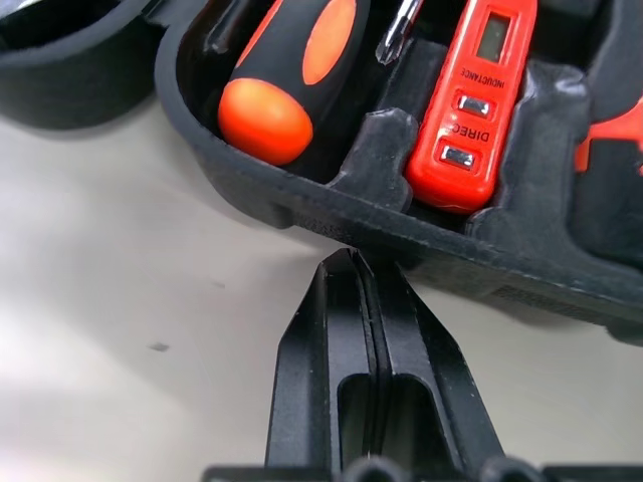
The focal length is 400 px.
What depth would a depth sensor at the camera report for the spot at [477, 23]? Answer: about 10.9 cm
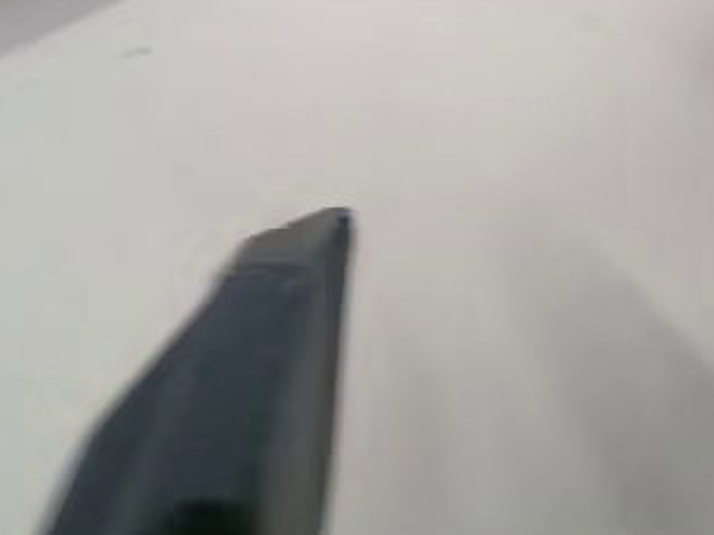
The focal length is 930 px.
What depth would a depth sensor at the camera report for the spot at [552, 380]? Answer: about 15.8 cm
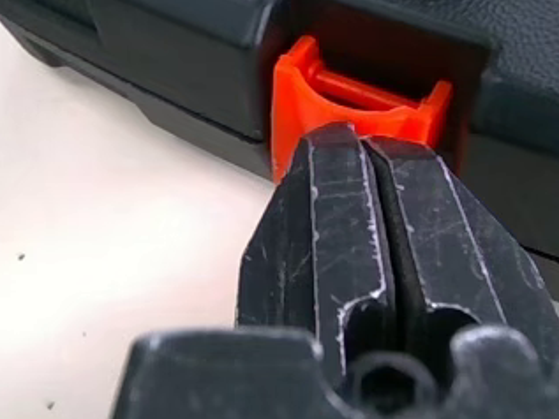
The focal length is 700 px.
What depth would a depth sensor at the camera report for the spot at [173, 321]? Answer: about 15.7 cm
